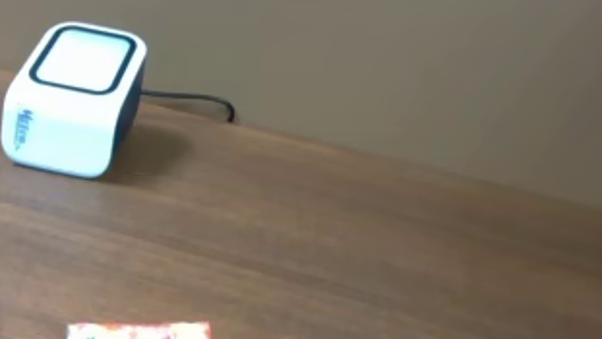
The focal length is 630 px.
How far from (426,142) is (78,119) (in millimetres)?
335

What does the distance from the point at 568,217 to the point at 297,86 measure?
282 mm

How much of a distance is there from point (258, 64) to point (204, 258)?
24.8 centimetres

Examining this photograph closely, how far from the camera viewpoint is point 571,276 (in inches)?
20.14

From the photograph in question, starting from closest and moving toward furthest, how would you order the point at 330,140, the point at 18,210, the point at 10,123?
the point at 18,210 → the point at 10,123 → the point at 330,140

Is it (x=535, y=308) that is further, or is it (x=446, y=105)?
(x=446, y=105)

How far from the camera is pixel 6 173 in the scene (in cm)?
47.0

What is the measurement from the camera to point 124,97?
48.5 cm

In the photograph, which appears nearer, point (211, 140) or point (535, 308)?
point (535, 308)

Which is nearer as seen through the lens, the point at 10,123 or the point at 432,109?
the point at 10,123

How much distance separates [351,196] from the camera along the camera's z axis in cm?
55.0

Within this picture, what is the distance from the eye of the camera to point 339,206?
1.745 feet

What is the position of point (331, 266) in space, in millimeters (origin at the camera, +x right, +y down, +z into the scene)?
(21, 68, 452)

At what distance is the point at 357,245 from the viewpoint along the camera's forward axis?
0.485m

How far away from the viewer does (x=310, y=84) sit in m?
0.617

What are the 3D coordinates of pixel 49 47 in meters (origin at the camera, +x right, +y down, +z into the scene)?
(-0.209, -0.101, 0.505)

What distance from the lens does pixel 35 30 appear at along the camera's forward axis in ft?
2.050

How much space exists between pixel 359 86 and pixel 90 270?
0.324 meters

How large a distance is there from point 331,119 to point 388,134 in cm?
5.7

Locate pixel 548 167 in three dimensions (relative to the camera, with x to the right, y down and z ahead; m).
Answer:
(0.238, -0.002, 0.625)

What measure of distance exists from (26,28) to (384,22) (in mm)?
364

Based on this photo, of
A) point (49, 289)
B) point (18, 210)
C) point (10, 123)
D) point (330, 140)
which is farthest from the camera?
point (330, 140)

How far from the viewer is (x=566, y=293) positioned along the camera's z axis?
0.487 m
